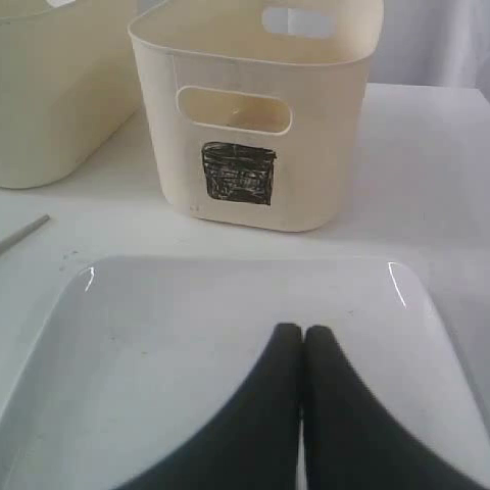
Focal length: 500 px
[request] Measure the gap from the fingertips to the plate near (183, 348).
[reply] 8.8 inches
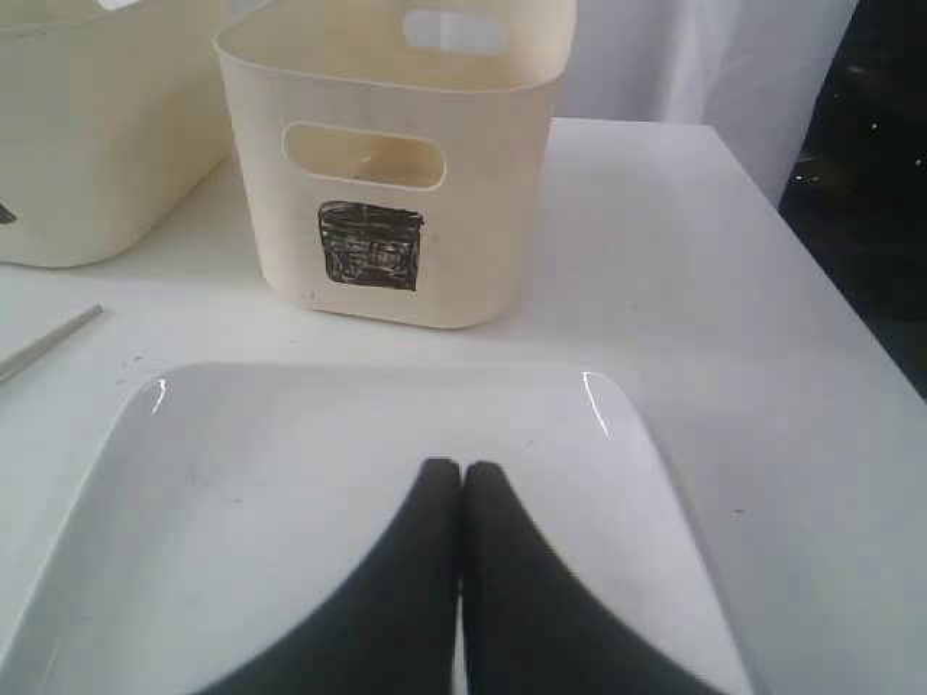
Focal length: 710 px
[request] Measure the gap from the fingertips to the white plate near (261, 478).
[reply] 9.1 inches
